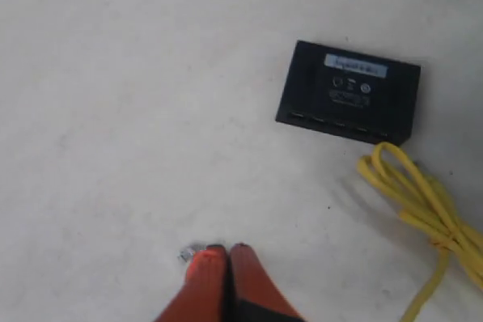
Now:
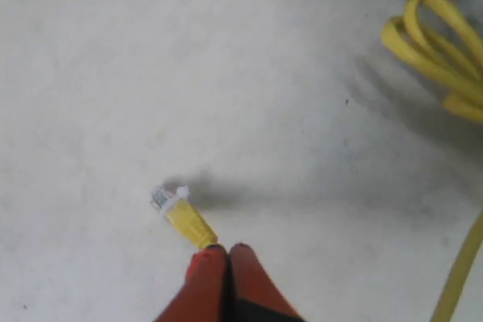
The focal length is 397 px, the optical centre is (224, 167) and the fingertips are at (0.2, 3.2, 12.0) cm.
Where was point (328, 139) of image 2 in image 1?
[314, 233]
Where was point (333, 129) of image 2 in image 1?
[318, 226]
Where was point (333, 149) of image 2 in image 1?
[318, 240]
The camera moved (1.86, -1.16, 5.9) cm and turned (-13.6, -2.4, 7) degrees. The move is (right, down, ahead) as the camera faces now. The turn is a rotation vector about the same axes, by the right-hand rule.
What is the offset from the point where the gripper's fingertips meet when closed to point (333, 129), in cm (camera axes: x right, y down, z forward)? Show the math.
Same point in image 1: (318, 226)
Lens distortion: small
Corrected for the turn = (318, 226) rotated by (13.6, 2.4, -7) degrees = (336, 119)
Shift in y = 119 - 129 = -10 px
Pixels from centre = 119 - 167 = -48 px
Depth = (focal length × move down - pixels from centre × move ahead) / shift = (397 × (-1.16) - (-48) × 5.9) / (-10) = (-460.52 - (-283.2)) / (-10) = -177.32 / (-10) = 17.7 cm
Right of the camera = (x - centre x) × depth / focal length = (333 - 224) × 17.7 / 397 = 4.9 cm
Down from the camera = (y - centre y) × depth / focal length = (129 - 167) × 17.7 / 397 = -1.7 cm
From the fingertips = (right, down, depth) - fingertips = (4.9, -1.7, 17.7) - (0.2, 3.2, 12.0) = (4.7, -4.9, 5.7) cm
Between the fingers? no
